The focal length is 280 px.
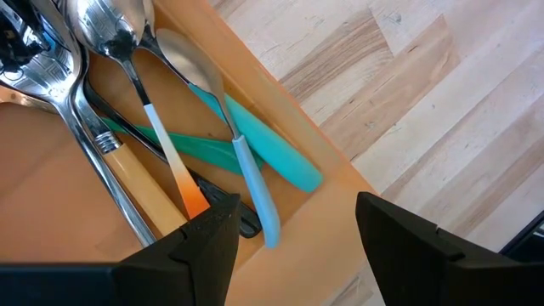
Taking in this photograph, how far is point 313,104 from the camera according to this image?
18.8 centimetres

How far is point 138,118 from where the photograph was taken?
0.514 feet

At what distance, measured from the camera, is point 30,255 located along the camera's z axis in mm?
162

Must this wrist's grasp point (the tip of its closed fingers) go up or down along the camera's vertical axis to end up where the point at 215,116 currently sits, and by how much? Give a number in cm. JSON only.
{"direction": "up", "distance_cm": 4.3}

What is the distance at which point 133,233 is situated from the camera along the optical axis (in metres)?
0.176

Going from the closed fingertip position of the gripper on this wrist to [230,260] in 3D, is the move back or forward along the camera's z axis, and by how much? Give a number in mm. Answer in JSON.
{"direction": "back", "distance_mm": 19}

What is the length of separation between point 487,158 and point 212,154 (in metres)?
0.255

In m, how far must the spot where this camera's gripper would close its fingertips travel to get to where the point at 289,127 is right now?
0.087

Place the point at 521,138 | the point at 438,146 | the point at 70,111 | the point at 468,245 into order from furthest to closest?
the point at 521,138, the point at 438,146, the point at 70,111, the point at 468,245

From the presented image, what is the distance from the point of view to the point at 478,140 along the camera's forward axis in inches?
9.72

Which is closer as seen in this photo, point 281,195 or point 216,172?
point 216,172

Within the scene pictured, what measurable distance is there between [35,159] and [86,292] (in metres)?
0.154

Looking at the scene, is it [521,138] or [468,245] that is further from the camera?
[521,138]

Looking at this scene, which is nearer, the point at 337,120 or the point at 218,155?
the point at 218,155

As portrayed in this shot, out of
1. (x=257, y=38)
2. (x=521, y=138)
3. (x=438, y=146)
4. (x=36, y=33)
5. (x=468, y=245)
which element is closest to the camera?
(x=468, y=245)

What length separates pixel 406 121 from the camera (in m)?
0.216

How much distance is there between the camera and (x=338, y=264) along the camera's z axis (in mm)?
241

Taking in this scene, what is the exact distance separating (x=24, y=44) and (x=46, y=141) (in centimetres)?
5.6

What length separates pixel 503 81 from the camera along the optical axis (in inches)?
9.20

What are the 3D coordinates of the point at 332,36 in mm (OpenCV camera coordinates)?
(38, -77, 177)

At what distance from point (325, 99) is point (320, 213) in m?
0.090

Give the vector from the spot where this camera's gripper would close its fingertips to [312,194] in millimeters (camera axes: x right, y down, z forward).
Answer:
(19, 10, 100)

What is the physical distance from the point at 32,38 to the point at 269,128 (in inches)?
4.58

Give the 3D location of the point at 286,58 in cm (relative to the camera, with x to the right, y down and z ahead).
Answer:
(0.7, -6.1, 17.3)

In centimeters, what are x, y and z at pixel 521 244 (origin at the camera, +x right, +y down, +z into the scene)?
(28.7, 10.3, 31.6)

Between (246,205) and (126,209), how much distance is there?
7.4cm

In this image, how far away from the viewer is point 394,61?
19.7 cm
